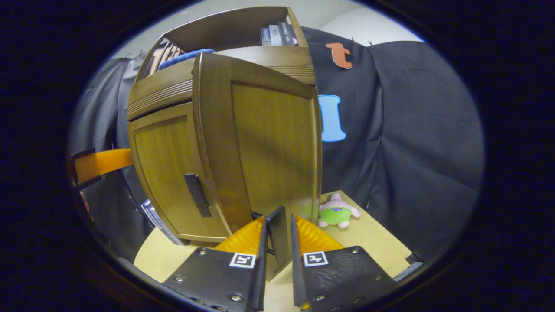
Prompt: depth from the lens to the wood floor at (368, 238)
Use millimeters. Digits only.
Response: 318

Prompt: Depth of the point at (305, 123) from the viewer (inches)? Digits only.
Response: 8.9

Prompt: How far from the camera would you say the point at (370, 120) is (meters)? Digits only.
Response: 0.632

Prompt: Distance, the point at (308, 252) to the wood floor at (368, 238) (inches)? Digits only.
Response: 17.2

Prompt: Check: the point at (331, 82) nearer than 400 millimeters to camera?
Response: no

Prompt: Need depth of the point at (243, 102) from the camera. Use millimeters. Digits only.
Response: 128

